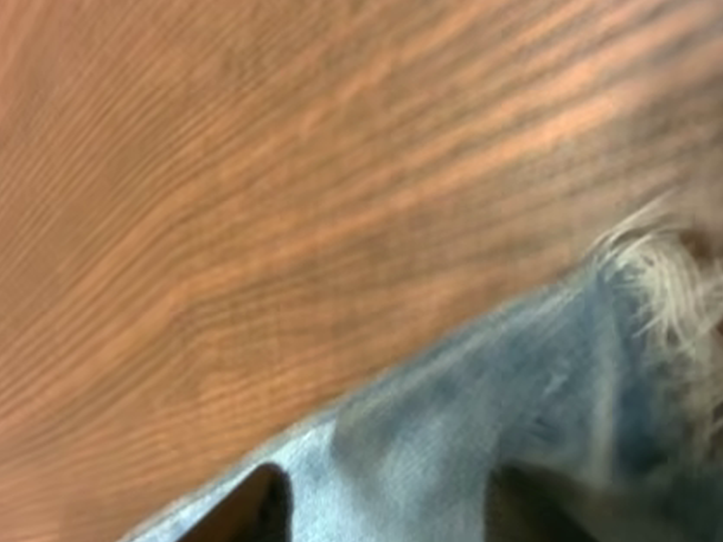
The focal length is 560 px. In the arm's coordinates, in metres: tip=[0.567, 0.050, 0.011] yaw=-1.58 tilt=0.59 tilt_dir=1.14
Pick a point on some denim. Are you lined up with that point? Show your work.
Denim: at (542, 392)
Going straight down, the gripper lands at: (417, 465)
Error right in the picture ≈ 0.022 m
Error up in the picture ≈ 0.019 m
Picture right, in the arm's axes = (cos(yaw), sin(yaw)) = (cos(-1.58), sin(-1.58)) = (-0.009, -1.000)
Picture up, in the arm's axes = (-sin(yaw), cos(yaw)) = (1.000, -0.009)
Move = error right × picture right + error up × picture up = 0.022 × (-0.009, -1.000) + 0.019 × (1.000, -0.009) = (0.019, -0.022) m
New position = tip + move = (0.567, 0.050) + (0.019, -0.022) = (0.586, 0.028) m
Length of the move = √(0.019² + (-0.022)²) = 0.029 m
Lined up (within 0.02 m)? 0.029 ≥ 0.02, so no
